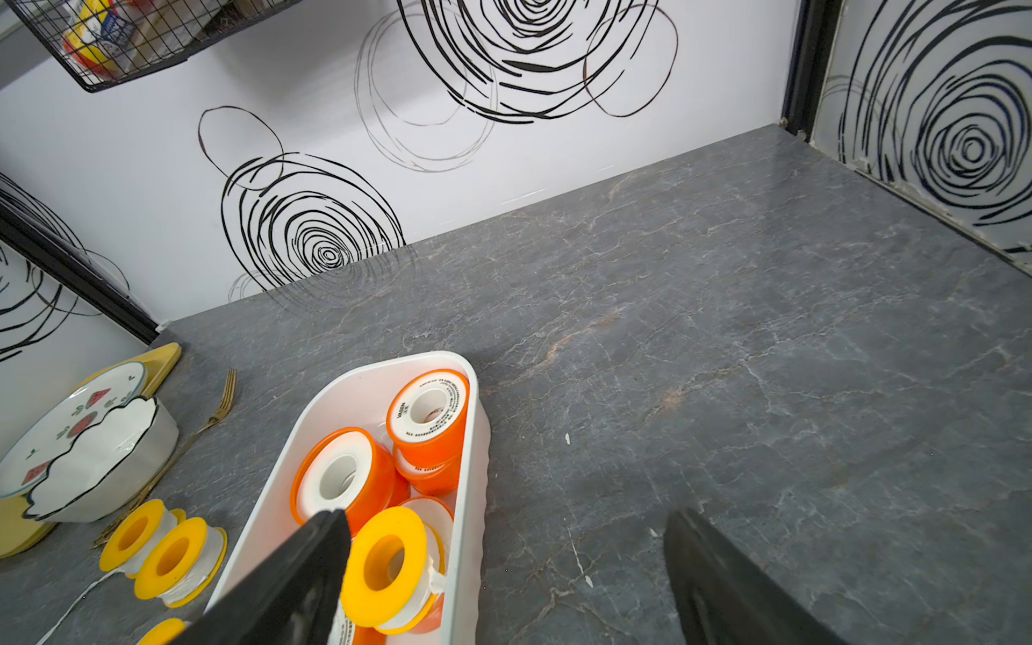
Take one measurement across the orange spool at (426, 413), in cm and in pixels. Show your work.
Physical size: about 7.3 cm
Endpoints: (419, 467), (433, 370)
Apparent size = sqrt((433 - 419)^2 + (467 - 370)^2) = 98 px
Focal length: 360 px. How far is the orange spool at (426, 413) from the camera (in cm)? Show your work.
Distance from the camera = focal length * physical size / apparent size = 360 * 7.3 / 98 = 26.8 cm
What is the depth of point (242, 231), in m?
0.636
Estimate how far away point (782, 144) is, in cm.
45.2
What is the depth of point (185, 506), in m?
0.373
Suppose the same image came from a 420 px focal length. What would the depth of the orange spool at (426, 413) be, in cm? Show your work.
Distance from the camera = focal length * physical size / apparent size = 420 * 7.3 / 98 = 31.3 cm
